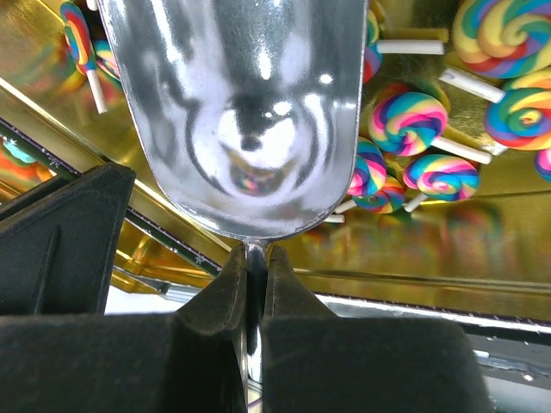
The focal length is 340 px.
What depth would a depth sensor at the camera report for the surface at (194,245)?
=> 18.1cm
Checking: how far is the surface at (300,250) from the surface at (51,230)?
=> 12.4cm
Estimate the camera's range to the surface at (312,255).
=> 19.4cm
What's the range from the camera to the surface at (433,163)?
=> 13.8cm
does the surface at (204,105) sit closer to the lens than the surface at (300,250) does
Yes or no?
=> Yes
